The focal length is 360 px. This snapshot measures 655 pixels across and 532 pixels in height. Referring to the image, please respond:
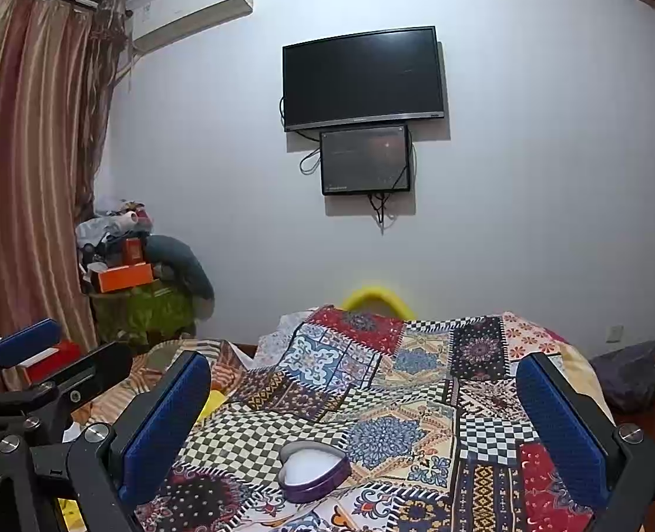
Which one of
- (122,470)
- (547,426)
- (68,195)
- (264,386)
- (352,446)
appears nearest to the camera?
(122,470)

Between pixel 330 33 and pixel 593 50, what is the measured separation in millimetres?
1283

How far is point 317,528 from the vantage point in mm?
317

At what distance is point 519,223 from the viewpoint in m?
1.422

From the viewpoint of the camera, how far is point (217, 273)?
6.341ft

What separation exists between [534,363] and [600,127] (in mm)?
1718

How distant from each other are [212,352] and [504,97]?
158.0 centimetres

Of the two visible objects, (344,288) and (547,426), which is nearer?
(547,426)

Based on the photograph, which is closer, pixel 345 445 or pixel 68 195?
pixel 345 445

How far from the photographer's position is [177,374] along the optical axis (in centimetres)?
9.7

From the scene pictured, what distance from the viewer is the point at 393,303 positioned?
5.361ft

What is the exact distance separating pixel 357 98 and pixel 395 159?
32.1 centimetres

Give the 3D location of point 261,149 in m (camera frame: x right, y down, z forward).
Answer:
(-0.336, -0.574, 1.722)

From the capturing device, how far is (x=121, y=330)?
5.384ft

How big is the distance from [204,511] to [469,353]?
2.332 ft

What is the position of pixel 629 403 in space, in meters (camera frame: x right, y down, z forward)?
(1.255, 0.605, 1.055)

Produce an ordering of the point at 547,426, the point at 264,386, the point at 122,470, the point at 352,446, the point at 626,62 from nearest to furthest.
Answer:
the point at 122,470 → the point at 547,426 → the point at 352,446 → the point at 264,386 → the point at 626,62

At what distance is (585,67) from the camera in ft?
3.805

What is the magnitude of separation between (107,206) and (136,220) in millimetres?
474

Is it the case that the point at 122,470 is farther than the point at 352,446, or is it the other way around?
the point at 352,446

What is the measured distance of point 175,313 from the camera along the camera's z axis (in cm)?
182.4

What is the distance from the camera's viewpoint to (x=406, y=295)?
1644mm

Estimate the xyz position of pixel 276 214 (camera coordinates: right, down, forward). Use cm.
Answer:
(-25.2, -25.0, 176.2)
